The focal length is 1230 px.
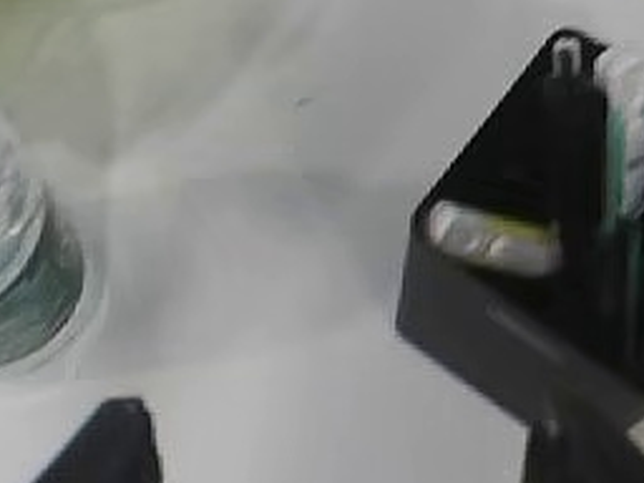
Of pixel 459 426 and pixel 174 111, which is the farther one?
pixel 174 111

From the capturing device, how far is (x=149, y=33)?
443 mm

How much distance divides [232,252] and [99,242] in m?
0.045

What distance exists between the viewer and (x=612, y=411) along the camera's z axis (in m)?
0.316

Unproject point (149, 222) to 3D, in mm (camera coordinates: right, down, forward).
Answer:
(-58, -6, 417)

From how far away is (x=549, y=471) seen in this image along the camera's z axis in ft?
0.345

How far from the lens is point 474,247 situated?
0.315m

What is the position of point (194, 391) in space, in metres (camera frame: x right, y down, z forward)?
(-0.040, 0.048, 0.398)

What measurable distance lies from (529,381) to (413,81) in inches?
5.20

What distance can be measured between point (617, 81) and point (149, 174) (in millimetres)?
178

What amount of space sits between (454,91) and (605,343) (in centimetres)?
11.7

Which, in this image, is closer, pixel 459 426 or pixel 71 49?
pixel 459 426

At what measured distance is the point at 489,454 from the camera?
1.272ft

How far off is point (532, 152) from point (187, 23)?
0.161 meters

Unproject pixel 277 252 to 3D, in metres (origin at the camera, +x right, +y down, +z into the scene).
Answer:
(-0.015, 0.004, 0.412)

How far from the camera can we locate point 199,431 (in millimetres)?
393

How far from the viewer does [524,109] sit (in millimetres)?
326

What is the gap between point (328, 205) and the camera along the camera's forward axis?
1.369ft

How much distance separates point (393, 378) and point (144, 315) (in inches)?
3.30

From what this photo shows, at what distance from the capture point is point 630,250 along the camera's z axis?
0.343 m
